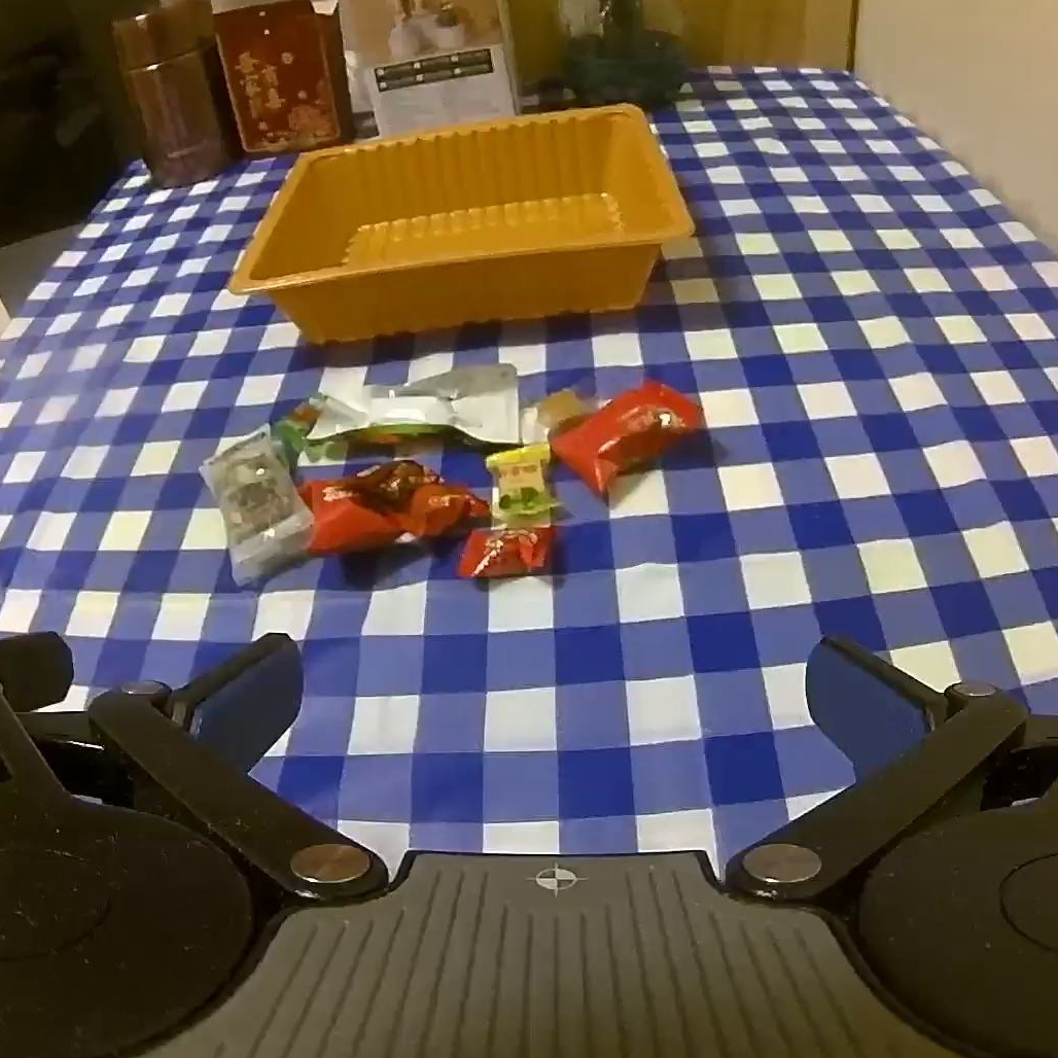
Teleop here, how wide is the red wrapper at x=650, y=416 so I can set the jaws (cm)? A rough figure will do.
3
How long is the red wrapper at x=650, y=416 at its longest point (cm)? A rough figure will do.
7
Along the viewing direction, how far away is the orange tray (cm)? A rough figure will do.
57
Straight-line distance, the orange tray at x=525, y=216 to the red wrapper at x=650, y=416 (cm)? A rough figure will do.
28
